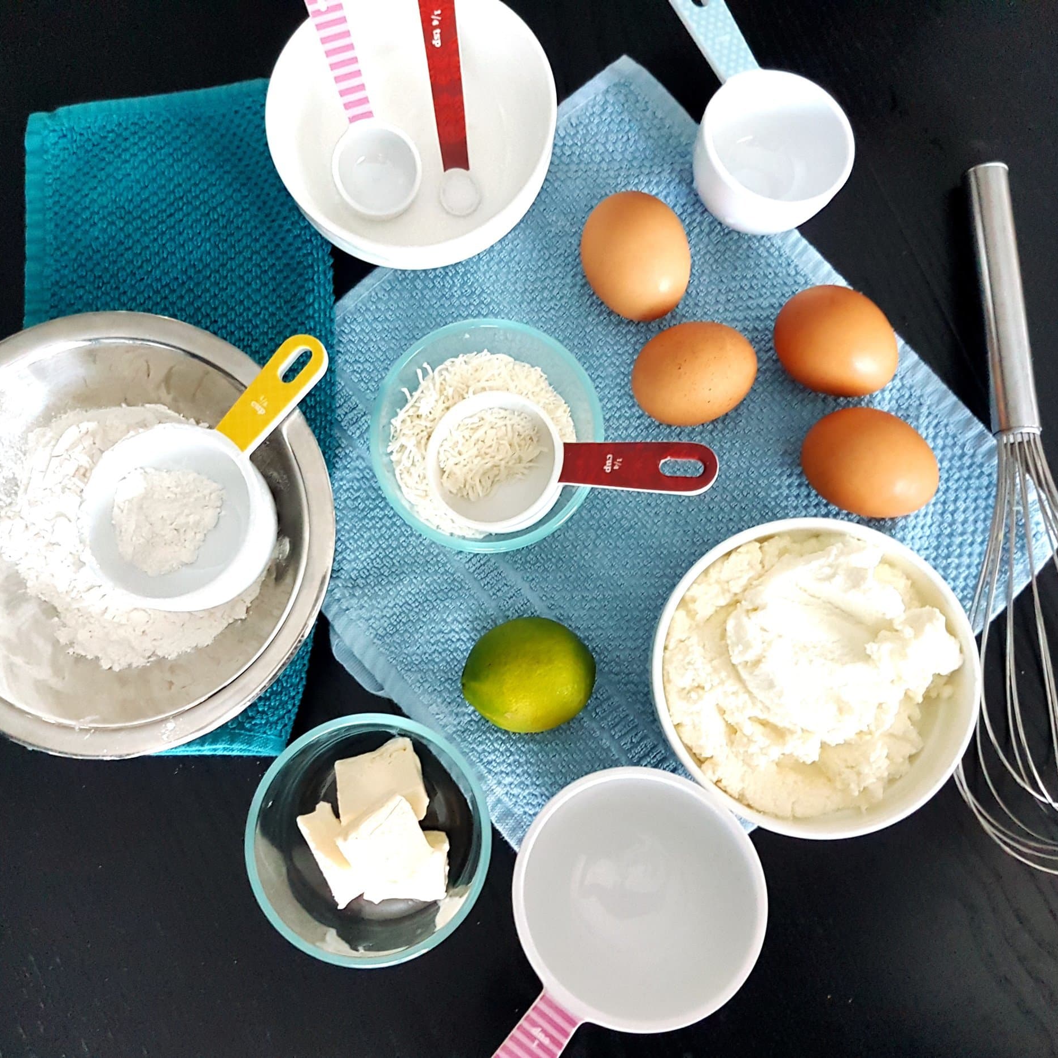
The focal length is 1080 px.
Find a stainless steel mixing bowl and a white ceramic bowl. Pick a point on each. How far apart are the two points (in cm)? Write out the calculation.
Stainless steel mixing bowl: at (17, 625), depth: about 46.0 cm
White ceramic bowl: at (936, 718), depth: about 45.2 cm
Gap across the image: about 39.1 cm
Depth gap = 46.0 - 45.2 = 0.8 cm
Total distance = sqrt(gap across the image^2 + depth gap^2) = sqrt(39.1^2 + 0.8^2) = 39.1 cm
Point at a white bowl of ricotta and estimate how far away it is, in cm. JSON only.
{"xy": [817, 676], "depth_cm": 43.4}
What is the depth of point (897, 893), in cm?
48.8
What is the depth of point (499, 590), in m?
0.491
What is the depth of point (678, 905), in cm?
46.2
